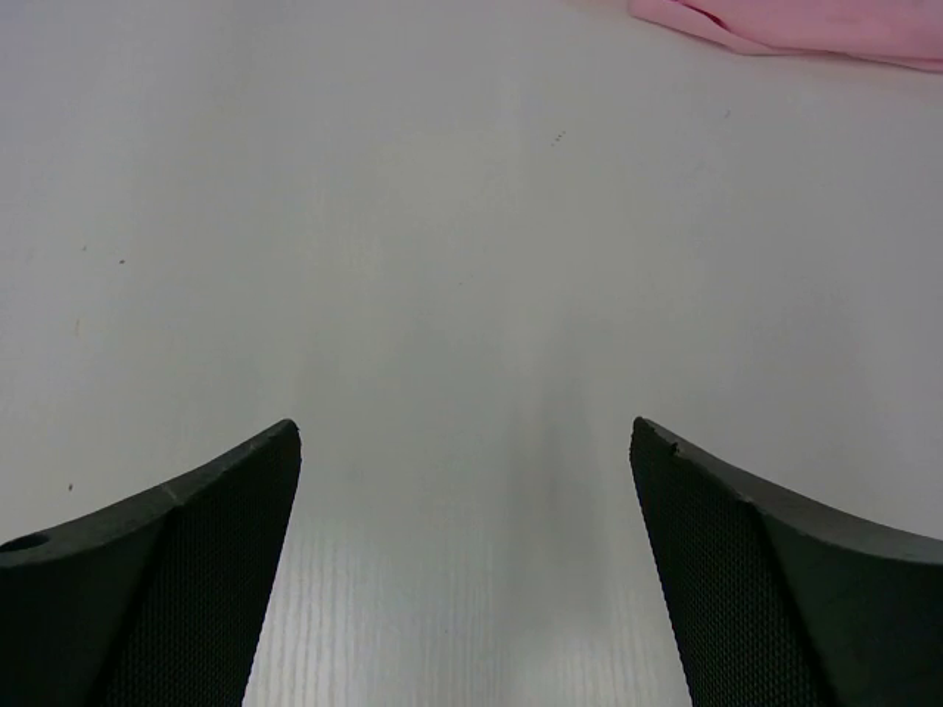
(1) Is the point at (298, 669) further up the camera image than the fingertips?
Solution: no
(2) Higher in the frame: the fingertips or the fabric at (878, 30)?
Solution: the fabric at (878, 30)
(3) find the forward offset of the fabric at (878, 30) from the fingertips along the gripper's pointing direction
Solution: 298 millimeters
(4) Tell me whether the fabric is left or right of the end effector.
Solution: right
